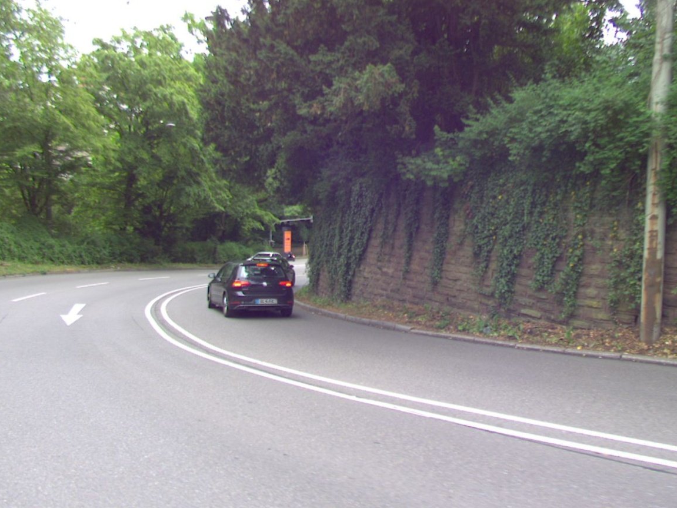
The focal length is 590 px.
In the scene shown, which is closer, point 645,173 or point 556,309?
point 645,173

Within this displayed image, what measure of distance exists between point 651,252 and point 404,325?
5.44 meters

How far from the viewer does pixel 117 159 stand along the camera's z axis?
3598 centimetres

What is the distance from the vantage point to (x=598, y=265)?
32.2 feet

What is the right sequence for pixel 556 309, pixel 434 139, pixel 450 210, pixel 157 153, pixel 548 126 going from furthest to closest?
1. pixel 157 153
2. pixel 434 139
3. pixel 450 210
4. pixel 556 309
5. pixel 548 126

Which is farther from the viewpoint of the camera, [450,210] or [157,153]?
[157,153]

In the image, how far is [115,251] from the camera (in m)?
37.5

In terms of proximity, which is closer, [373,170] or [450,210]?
[450,210]

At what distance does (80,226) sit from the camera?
35.2 m

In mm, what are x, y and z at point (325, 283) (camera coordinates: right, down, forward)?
(-389, 916, 18994)

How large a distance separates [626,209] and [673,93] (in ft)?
6.42

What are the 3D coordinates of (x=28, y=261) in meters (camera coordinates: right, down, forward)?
(-15.28, 0.31, 30.17)

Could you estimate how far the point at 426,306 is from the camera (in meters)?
12.7

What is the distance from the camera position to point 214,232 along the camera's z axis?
180 feet

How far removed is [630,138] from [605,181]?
0.81m

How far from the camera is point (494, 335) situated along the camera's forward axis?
10821 mm

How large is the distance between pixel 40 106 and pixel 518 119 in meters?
26.0

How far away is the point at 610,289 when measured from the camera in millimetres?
9586

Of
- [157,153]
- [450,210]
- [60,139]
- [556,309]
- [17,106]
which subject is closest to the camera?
[556,309]

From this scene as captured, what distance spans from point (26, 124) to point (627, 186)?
3105 cm

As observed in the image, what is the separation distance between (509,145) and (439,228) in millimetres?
3112

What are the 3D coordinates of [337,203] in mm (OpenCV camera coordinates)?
(-8, -1510, 18236)

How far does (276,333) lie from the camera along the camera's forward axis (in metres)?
12.2
